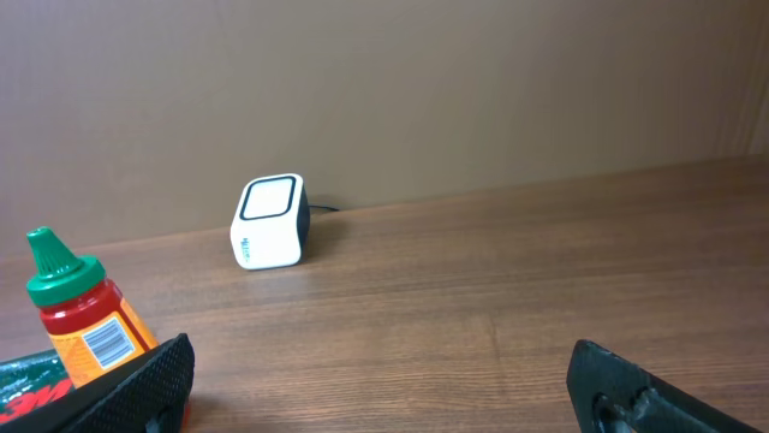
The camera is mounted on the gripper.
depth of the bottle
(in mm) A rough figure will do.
roughly 162 mm

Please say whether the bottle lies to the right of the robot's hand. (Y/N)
N

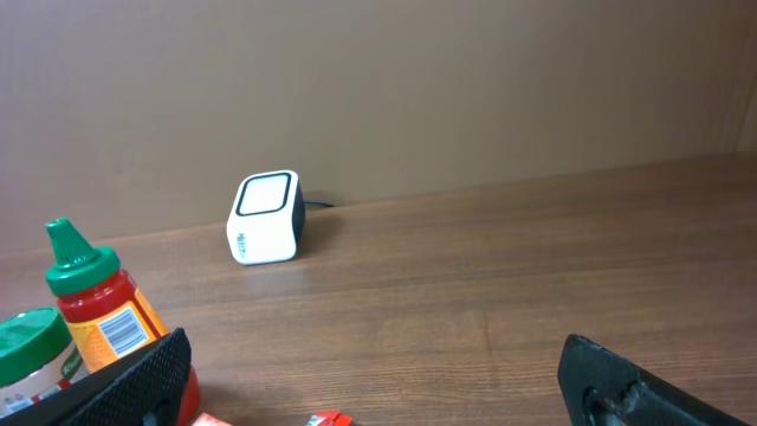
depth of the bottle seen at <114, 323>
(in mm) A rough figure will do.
roughly 255 mm

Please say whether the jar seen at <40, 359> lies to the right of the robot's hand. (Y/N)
N

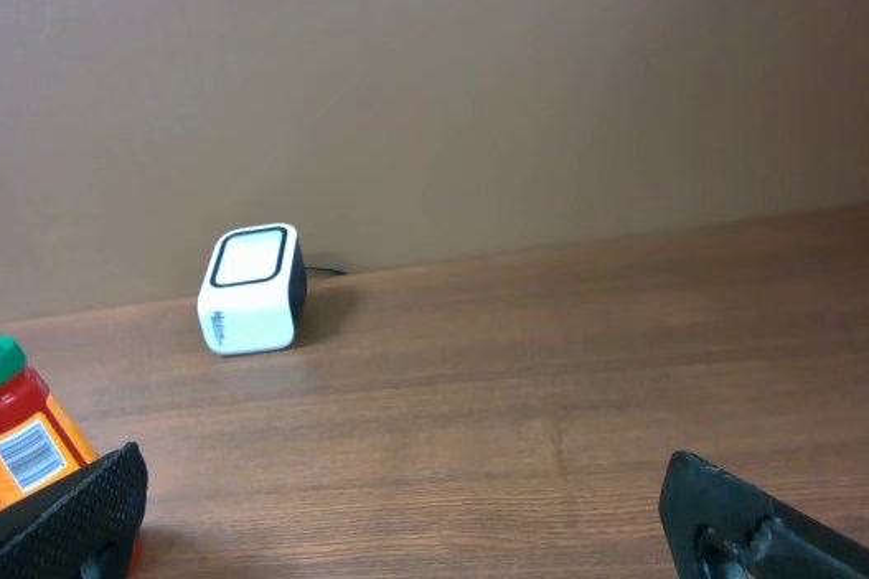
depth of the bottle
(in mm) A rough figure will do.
roughly 251 mm

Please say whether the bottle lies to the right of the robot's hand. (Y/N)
N

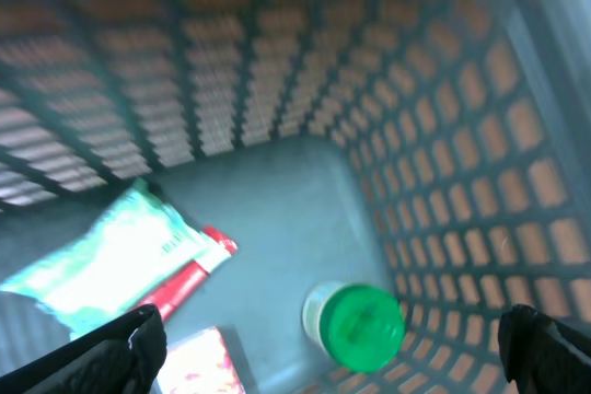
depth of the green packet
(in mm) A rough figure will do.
roughly 268 mm

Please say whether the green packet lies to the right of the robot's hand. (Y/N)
N

